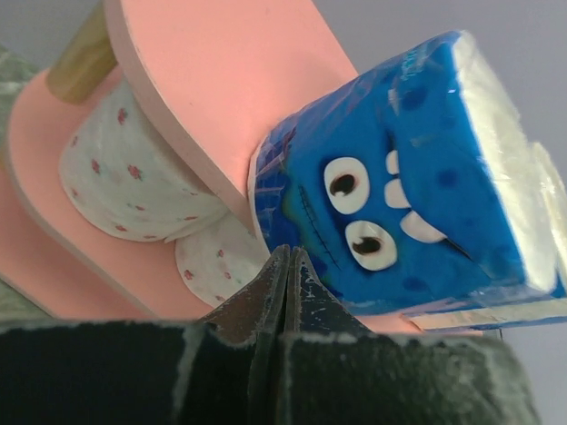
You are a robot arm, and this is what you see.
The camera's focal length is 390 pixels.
Question: Reading this image like a line of English text, which would you reach first, the blue cartoon-eyed paper towel roll @ (x=393, y=183) or the white roll @ (x=140, y=195)?
Answer: the white roll

Question: From which side of the photo should a sideways-moving cover start so that the blue cartoon-eyed paper towel roll @ (x=393, y=183) stays visible longer than the white roll @ (x=140, y=195), left or right?
Answer: left

Question: If I tell someone to run a cable straight from the camera to one object, which needs more cable, the white roll @ (x=140, y=195) or the blue cartoon-eyed paper towel roll @ (x=393, y=183)?
Answer: the white roll

